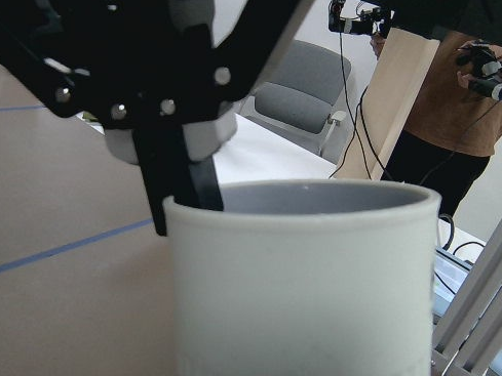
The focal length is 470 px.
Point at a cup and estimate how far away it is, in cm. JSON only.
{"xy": [304, 319], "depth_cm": 14.2}
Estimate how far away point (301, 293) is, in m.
0.141
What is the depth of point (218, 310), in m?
0.150
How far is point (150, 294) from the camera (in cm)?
52.1
